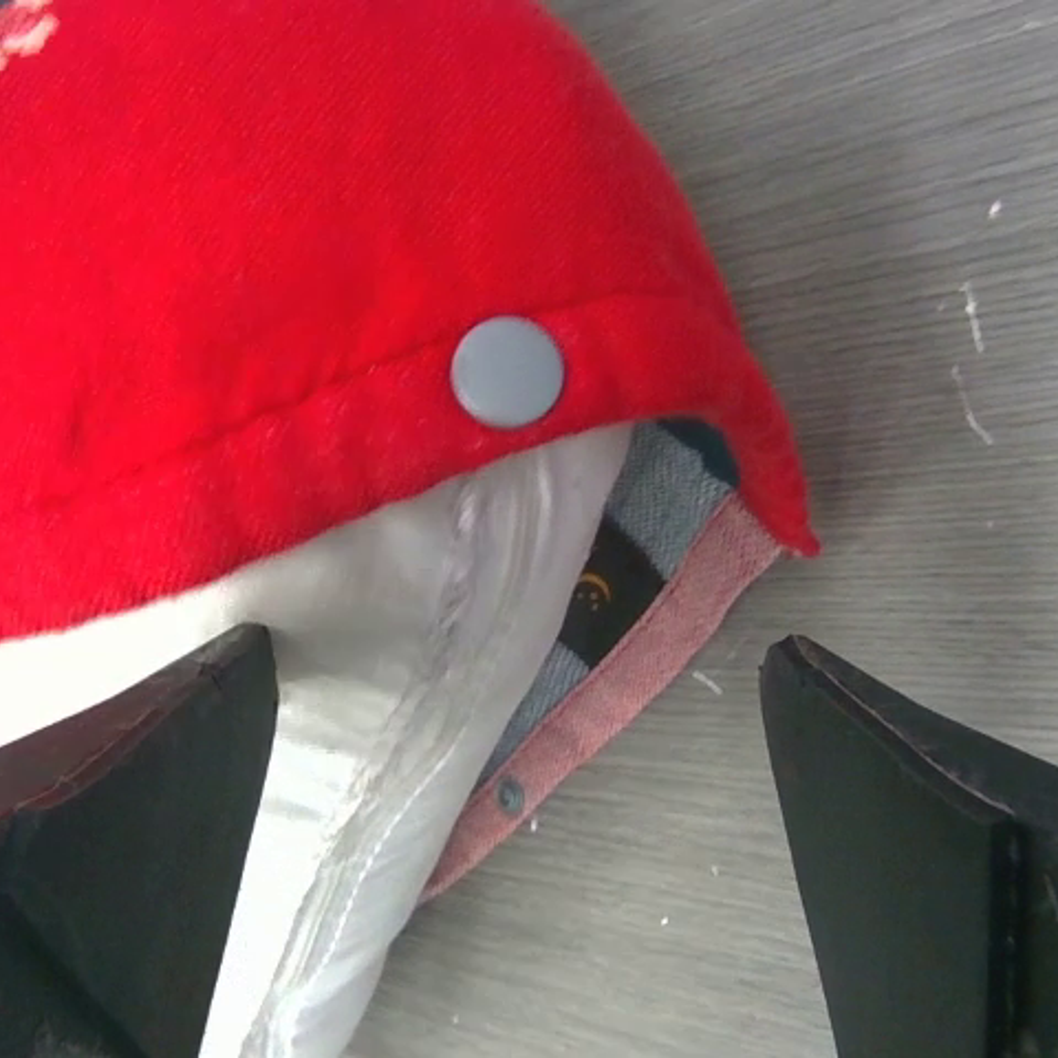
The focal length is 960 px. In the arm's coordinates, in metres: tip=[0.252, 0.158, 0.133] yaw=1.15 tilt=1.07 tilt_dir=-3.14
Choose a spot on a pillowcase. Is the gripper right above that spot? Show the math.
Pillowcase: at (164, 289)
Where the gripper would land: (800, 628)
Offset right in the picture ≈ -0.014 m
Offset up in the picture ≈ 0.046 m
Picture right, in the arm's axes = (cos(yaw), sin(yaw)) = (cos(1.15), sin(1.15)) = (0.408, 0.913)
Picture up, in the arm's axes = (-sin(yaw), cos(yaw)) = (-0.913, 0.408)
Move = offset right × picture right + offset up × picture up = -0.014 × (0.408, 0.913) + 0.046 × (-0.913, 0.408) = (-0.048, 0.006) m
Target = tip + move = (0.252, 0.158) + (-0.048, 0.006) = (0.204, 0.164) m
Length of the move = √((-0.048)² + 0.006²) = 0.048 m
Lined up (within 0.02 m)? 0.048 ≥ 0.02, so no
